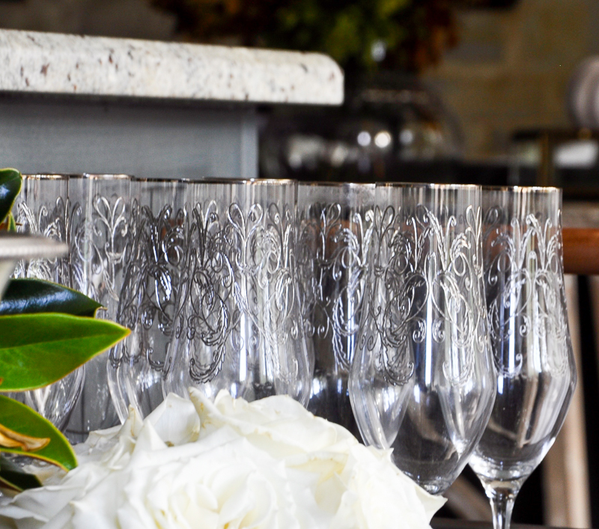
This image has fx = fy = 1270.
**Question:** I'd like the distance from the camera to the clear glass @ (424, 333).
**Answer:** 61 centimeters

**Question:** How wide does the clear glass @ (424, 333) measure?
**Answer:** 6 centimeters

